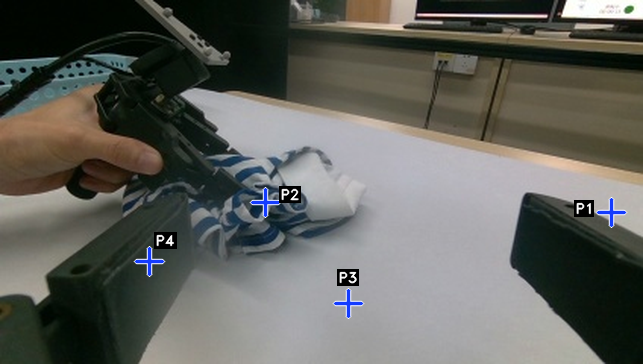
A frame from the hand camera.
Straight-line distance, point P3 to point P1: 26.9 centimetres.
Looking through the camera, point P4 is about 6.9 centimetres away.
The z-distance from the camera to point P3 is 20.1 centimetres.
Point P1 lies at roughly 29.6 centimetres from the camera.
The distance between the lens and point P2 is 23.6 centimetres.
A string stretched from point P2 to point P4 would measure 16.7 centimetres.
